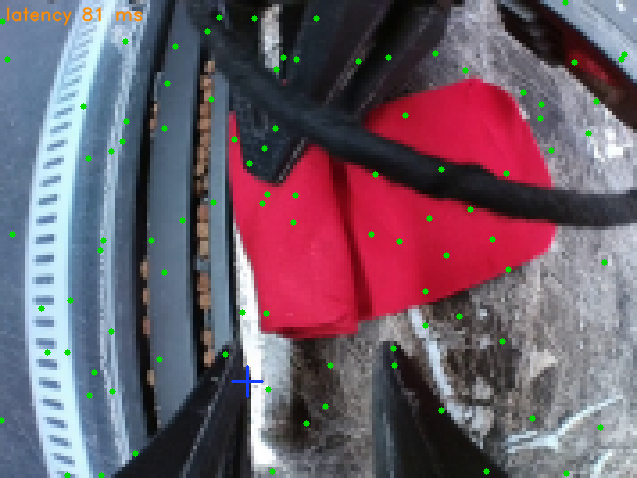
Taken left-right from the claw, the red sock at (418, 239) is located 3.9 cm right.
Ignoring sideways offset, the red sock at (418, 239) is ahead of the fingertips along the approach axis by 5.2 cm.
